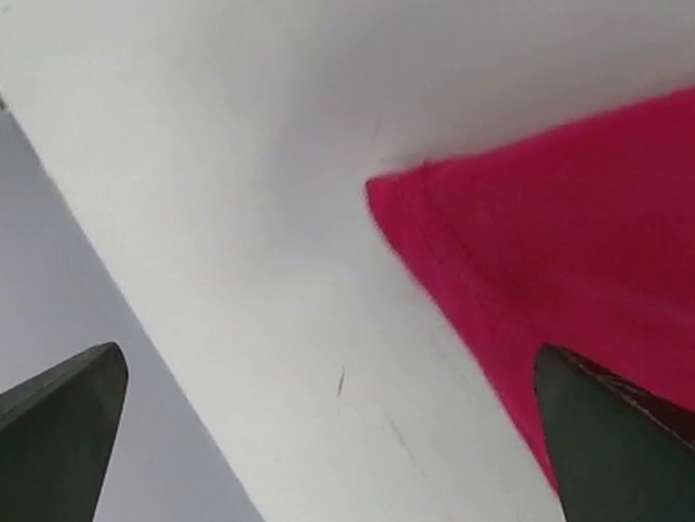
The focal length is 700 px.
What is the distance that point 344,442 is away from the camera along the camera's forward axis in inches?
9.88

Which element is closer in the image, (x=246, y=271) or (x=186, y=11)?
(x=186, y=11)

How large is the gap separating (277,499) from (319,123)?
0.183m

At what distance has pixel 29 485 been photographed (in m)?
0.102

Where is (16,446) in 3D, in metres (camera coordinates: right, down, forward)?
(-0.048, 0.027, 0.099)

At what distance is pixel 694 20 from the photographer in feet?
0.407

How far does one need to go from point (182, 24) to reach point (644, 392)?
0.164 m

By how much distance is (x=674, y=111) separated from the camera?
0.423ft

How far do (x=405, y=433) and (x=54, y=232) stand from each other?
0.231m

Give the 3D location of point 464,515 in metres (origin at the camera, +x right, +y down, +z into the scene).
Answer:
(0.038, 0.083, 0.226)

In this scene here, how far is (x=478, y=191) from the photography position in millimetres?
163

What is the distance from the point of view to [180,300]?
0.280 m

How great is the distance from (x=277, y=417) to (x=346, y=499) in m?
0.041

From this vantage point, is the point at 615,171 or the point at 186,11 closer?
the point at 615,171

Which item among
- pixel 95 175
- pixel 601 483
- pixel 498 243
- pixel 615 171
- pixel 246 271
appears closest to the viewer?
pixel 601 483

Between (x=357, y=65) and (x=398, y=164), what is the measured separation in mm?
27

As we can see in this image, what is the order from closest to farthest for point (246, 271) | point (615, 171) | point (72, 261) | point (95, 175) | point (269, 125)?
point (615, 171)
point (269, 125)
point (246, 271)
point (95, 175)
point (72, 261)

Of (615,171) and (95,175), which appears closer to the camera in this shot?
(615,171)

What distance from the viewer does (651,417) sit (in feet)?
0.326

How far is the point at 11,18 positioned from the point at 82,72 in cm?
4.4

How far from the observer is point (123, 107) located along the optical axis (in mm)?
246

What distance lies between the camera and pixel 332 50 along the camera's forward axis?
0.582 ft

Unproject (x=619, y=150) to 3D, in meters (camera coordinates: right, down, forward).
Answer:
(0.053, -0.022, 0.139)
